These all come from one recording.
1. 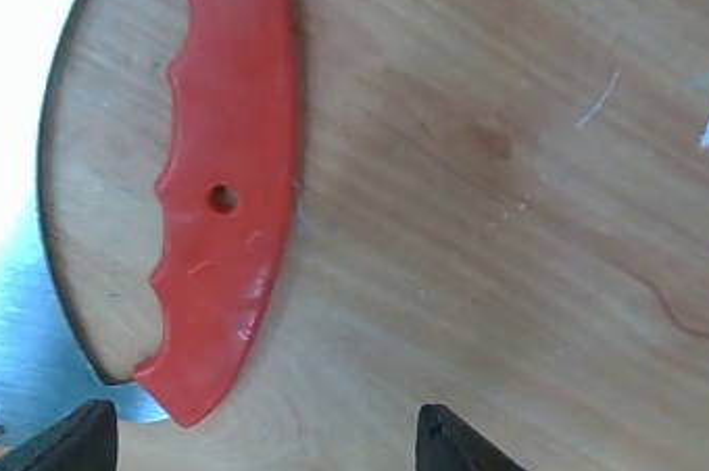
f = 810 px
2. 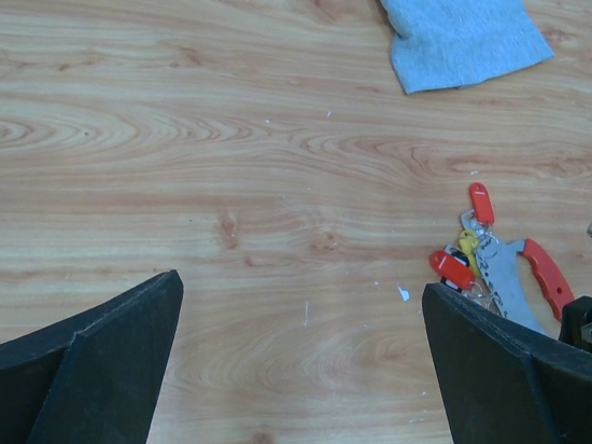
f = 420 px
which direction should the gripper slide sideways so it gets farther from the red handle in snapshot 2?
left
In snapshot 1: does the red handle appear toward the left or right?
left
